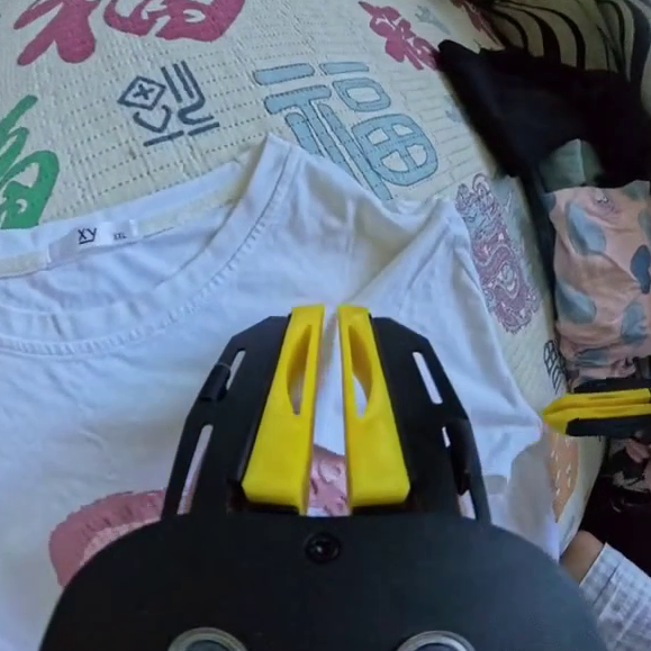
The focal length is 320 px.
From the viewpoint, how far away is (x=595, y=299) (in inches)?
11.32

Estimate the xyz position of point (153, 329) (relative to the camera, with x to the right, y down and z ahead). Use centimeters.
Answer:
(-9.1, 0.4, 15.4)

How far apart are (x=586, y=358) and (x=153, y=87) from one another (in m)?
0.516

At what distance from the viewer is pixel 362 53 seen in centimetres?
23.3

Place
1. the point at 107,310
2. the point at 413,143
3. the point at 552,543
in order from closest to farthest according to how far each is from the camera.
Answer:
the point at 107,310, the point at 413,143, the point at 552,543

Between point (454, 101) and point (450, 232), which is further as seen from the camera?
point (454, 101)

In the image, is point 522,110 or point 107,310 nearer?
point 107,310

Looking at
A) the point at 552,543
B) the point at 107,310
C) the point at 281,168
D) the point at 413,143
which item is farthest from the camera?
the point at 552,543

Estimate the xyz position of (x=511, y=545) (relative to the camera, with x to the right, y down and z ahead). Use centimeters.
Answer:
(3.5, 4.3, 4.6)

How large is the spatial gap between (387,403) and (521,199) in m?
0.364

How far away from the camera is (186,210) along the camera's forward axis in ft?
0.536

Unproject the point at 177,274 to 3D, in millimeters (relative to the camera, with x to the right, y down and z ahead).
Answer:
(-81, -27, 160)

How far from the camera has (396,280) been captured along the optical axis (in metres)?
0.210

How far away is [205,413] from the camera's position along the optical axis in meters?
0.079

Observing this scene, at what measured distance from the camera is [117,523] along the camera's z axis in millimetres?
135

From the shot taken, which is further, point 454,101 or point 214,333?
point 454,101

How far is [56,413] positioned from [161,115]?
0.186 m

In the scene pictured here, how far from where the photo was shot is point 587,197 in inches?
10.93

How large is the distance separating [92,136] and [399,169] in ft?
0.741

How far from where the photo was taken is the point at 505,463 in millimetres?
246

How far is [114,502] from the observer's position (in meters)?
0.136

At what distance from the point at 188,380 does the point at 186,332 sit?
0.026 m

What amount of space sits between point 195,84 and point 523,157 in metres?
0.326
